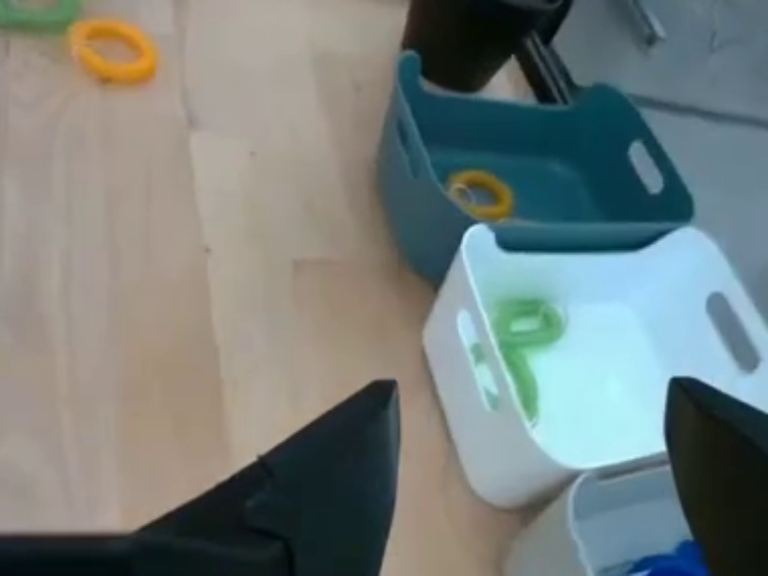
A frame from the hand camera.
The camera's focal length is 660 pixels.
Operator: If I'm the end effector, what's the offset to the orange keychain at (x=136, y=69) from my fingertips (cm)?
Robot: left: 21.7cm; up: 4.4cm; forward: 33.2cm
Operator: Looking at the image, how far left or right of the fingertips is the teal bin at (x=577, y=156) (cm)?
Robot: right: 7.7cm
Operator: How far forward is the teal bin at (x=577, y=156), measured from the fingertips along where the gripper points (cm)?
Robot: 43.0cm
